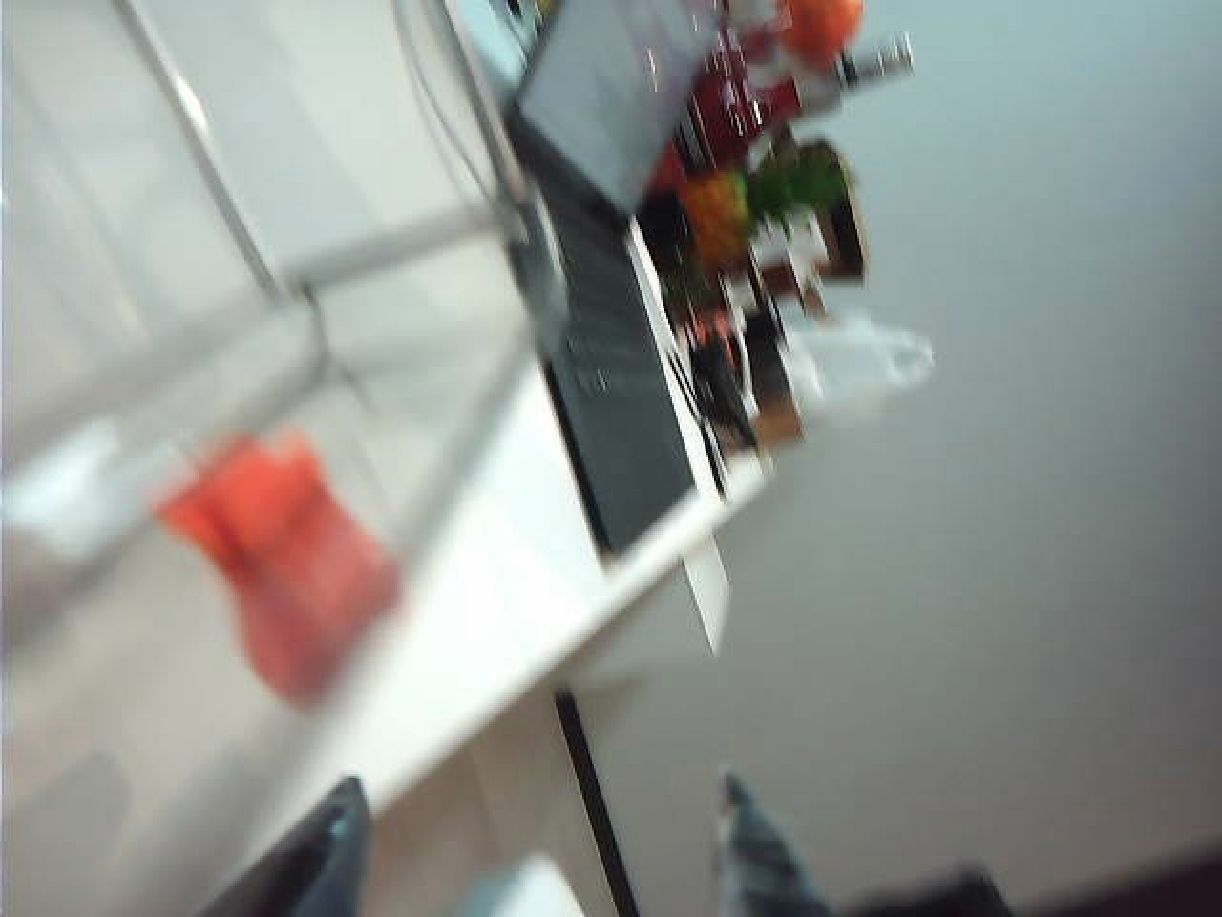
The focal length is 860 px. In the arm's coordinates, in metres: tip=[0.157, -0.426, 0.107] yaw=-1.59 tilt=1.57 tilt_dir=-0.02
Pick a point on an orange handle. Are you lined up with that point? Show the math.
Orange handle: at (268, 553)
Spot straight below the gripper: below the picture
Error right in the picture ≈ 0.001 m
Error up in the picture ≈ 0.090 m
Picture right, in the arm's axes = (cos(yaw), sin(yaw)) = (cos(-1.59), sin(-1.59)) = (-0.019, -1.000)
Picture up, in the arm's axes = (-sin(yaw), cos(yaw)) = (1.000, -0.019)
Move = error right × picture right + error up × picture up = 0.001 × (-0.019, -1.000) + 0.090 × (1.000, -0.019) = (0.090, -0.003) m
Target = tip + move = (0.157, -0.426) + (0.090, -0.003) = (0.247, -0.429) m
Length of the move = √(0.090² + (-0.003)²) = 0.090 m
Lined up (within 0.02 m)? 0.090 ≥ 0.02, so no
